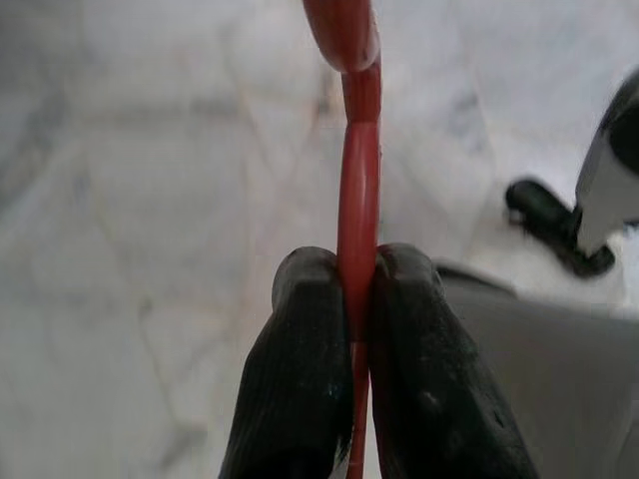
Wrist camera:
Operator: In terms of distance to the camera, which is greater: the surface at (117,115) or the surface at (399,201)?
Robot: the surface at (117,115)
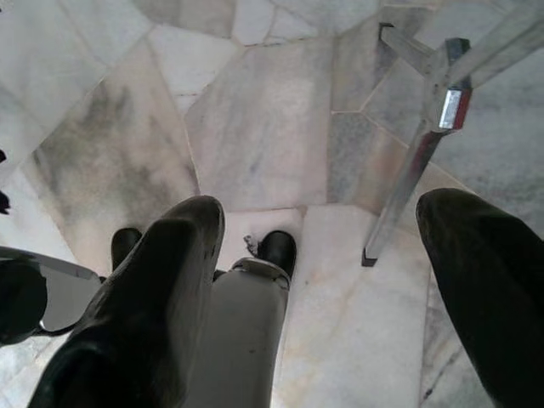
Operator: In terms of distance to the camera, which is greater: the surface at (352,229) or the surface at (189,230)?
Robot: the surface at (352,229)
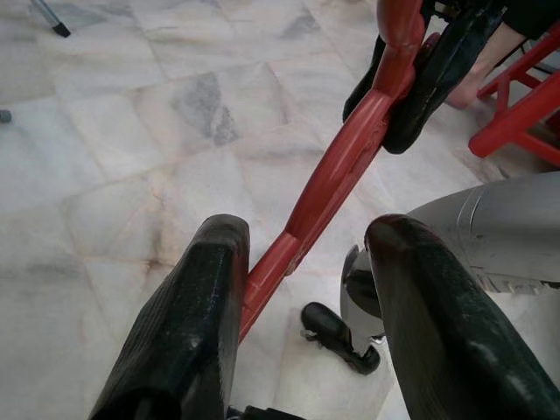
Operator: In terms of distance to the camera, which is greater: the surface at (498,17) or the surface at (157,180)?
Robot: the surface at (157,180)
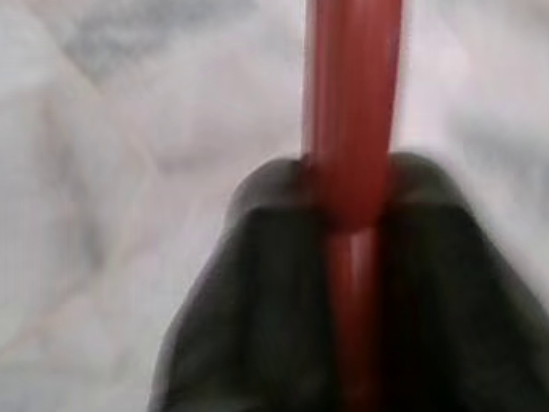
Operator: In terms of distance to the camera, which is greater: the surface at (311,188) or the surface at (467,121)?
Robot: the surface at (467,121)
